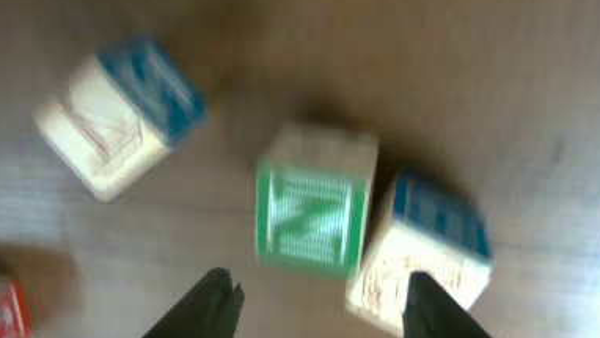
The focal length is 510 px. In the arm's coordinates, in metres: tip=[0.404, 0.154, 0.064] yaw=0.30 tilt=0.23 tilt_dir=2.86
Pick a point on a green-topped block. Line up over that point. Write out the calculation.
Green-topped block: pixel (318, 162)
Spot straight below the gripper: (345, 199)
Gap right in the picture ≈ -0.010 m
Gap up in the picture ≈ 0.005 m
Picture right, in the arm's axes = (cos(yaw), sin(yaw)) = (cos(0.30), sin(0.30)) = (0.955, 0.296)
Picture up, in the arm's axes = (-sin(yaw), cos(yaw)) = (-0.296, 0.955)
Move = gap right × picture right + gap up × picture up = -0.010 × (0.955, 0.296) + 0.005 × (-0.296, 0.955) = (-0.011, 0.002) m
Target = tip + move = (0.404, 0.154) + (-0.011, 0.002) = (0.393, 0.156) m
Length of the move = √((-0.011)² + 0.002²) = 0.011 m
Lined up already (within 0.02 m)? 0.011 < 0.02, so yes
